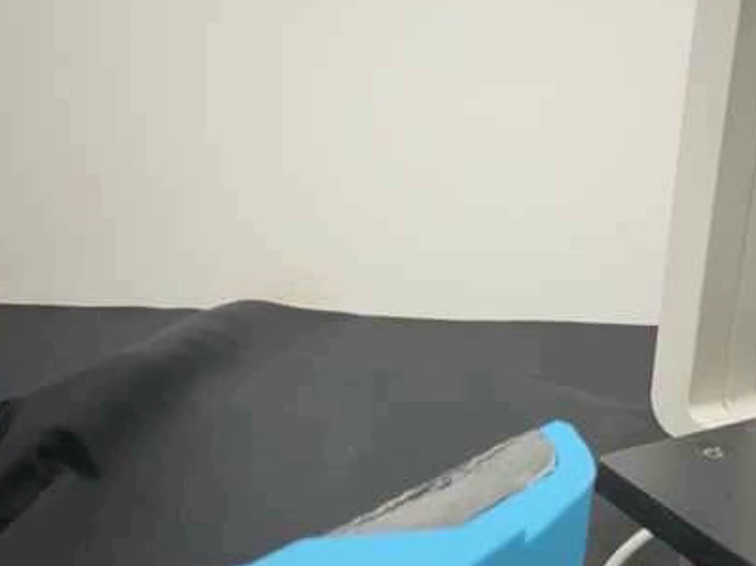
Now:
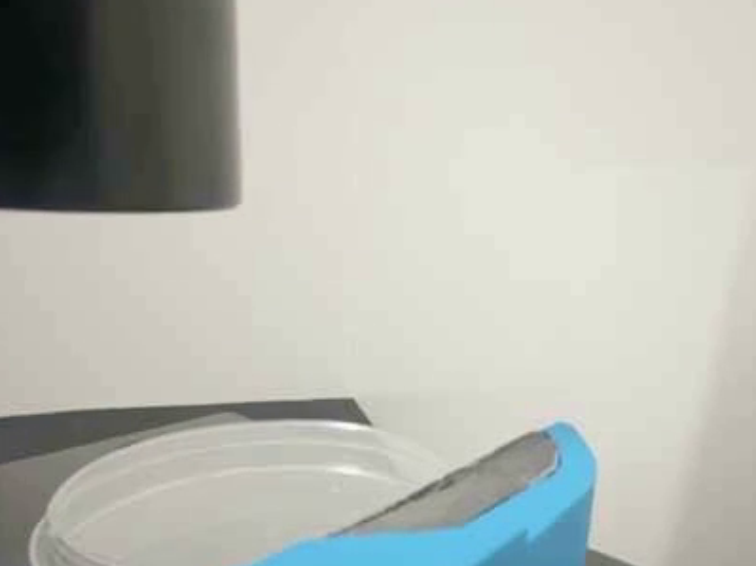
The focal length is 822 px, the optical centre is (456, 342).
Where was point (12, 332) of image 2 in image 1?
[492, 308]
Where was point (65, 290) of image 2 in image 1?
[540, 279]
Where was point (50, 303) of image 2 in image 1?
[525, 288]
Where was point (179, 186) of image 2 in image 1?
out of view
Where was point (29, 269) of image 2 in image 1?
[515, 259]
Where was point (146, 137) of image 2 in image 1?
out of view
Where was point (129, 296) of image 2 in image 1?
[592, 289]
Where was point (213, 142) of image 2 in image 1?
out of view
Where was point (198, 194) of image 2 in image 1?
out of view
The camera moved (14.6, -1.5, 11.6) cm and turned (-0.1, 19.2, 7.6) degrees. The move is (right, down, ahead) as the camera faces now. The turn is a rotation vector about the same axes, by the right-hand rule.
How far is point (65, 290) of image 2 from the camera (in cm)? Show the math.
Same point in image 1: (540, 279)
Lens distortion: small
Without the rotation = (540, 279) rotated by (0.1, -19.2, -7.6) degrees = (252, 284)
Disparity in x = 252 - 65 = 187 px
Pixels from centre = 252 - 456 = -204 px
Depth = (focal length * move right - pixels from centre * move ahead) / disparity = (822 * 14.6 - (-204) * 11.6) / 187 = (12001.2 - (-2366.4)) / 187 = 14367.6 / 187 = 76.8 cm
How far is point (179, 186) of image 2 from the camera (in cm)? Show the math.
Same point in image 1: out of view, so can't triangulate
Depth by eye ≈ 12.3 cm
